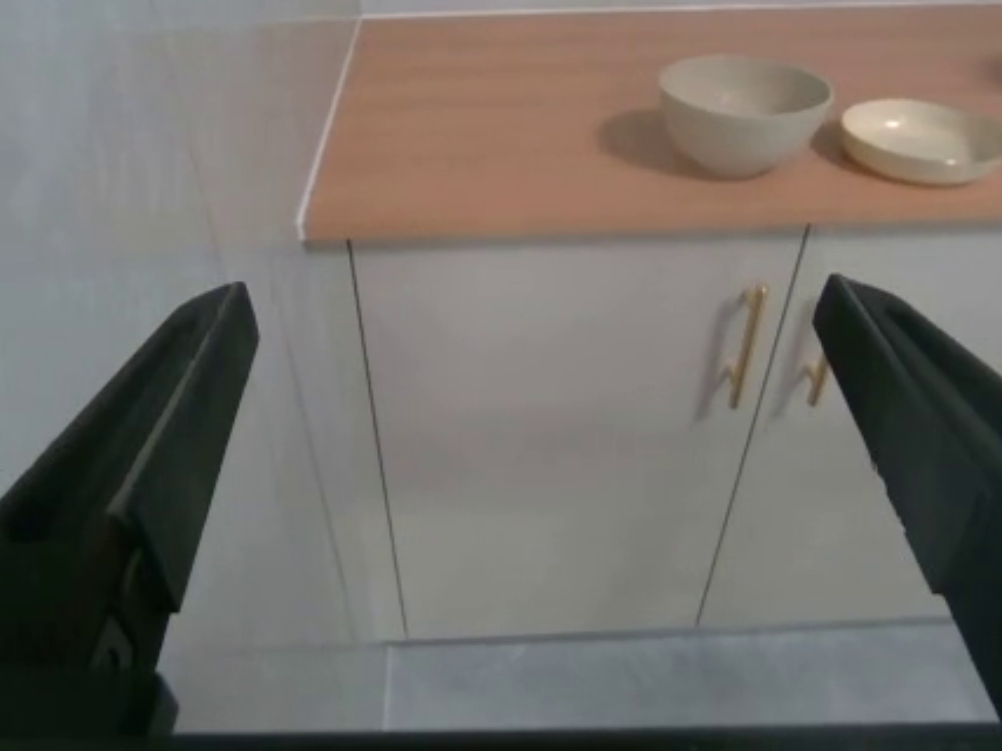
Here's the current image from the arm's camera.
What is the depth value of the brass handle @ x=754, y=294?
The brass handle @ x=754, y=294 sits 666 mm from the camera.
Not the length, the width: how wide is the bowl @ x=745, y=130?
The estimated width of the bowl @ x=745, y=130 is 122 mm.
